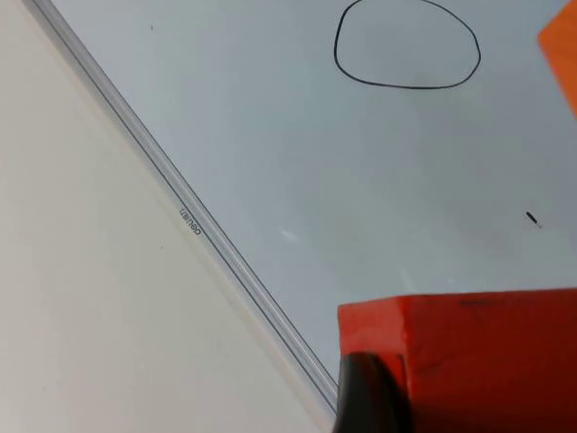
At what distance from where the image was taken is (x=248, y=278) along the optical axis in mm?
385

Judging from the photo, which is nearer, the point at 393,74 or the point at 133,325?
the point at 133,325

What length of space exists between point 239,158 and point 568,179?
22.6 cm

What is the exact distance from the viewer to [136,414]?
13.96 inches

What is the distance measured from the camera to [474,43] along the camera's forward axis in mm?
453

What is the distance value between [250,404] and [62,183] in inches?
7.78

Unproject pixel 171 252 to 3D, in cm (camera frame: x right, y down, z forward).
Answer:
(-7.7, 2.4, 39.3)

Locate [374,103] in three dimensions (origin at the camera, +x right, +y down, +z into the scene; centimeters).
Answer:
(6.2, -8.2, 43.2)

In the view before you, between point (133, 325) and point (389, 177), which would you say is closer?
point (133, 325)

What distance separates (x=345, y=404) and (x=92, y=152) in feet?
1.22

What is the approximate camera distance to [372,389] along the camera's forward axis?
9.3cm

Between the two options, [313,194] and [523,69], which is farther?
[523,69]

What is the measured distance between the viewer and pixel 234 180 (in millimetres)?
410

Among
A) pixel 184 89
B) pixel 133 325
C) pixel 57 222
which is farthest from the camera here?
pixel 184 89

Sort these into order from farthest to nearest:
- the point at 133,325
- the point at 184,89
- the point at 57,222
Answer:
the point at 184,89 → the point at 57,222 → the point at 133,325

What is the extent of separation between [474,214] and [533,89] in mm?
112

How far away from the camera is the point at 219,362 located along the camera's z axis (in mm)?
366

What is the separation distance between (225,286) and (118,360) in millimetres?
79

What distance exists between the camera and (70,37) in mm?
457

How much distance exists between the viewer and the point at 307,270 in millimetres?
386

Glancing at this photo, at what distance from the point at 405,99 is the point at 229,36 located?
5.54 inches

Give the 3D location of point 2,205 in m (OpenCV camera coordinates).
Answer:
(-0.193, -0.007, 0.407)

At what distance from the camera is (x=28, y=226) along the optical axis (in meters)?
0.40
